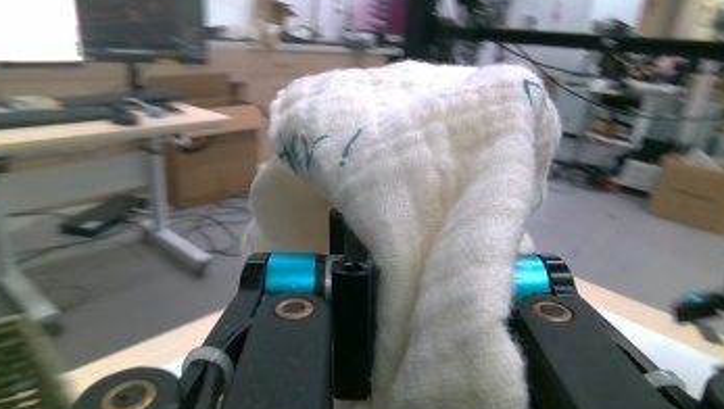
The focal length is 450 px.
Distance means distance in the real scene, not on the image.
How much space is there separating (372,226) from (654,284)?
94.82 inches

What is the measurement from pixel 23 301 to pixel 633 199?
3554 mm

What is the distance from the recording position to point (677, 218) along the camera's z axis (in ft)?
9.345

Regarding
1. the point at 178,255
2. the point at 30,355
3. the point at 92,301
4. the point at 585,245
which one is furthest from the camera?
the point at 585,245

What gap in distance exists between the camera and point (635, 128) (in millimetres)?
3648

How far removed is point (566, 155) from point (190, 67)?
117.43 inches

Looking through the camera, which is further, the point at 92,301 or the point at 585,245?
the point at 585,245

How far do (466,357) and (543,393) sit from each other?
0.011 m

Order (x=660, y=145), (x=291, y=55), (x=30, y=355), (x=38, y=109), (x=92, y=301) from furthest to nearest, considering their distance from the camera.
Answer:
(x=660, y=145), (x=291, y=55), (x=92, y=301), (x=38, y=109), (x=30, y=355)

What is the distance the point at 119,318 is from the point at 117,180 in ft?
1.989

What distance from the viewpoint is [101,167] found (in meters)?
1.771

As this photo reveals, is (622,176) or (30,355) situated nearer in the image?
(30,355)

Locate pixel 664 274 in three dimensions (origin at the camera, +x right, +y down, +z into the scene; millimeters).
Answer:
(1446, 336, 2180)

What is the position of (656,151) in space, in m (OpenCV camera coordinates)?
(2.162, -0.389, 3.378)

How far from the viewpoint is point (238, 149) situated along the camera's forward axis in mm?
2575

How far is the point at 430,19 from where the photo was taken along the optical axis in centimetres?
141.9

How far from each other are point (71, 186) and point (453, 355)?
2000 millimetres

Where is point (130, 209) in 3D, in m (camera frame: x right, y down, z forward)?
(-1.161, 0.027, 2.231)

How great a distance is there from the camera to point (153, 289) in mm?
1708

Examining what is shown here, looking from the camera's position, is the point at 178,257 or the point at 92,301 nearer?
the point at 92,301

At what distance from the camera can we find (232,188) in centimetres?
263.1

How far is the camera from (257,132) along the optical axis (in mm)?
2623

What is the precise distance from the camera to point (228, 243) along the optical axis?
2.109 metres
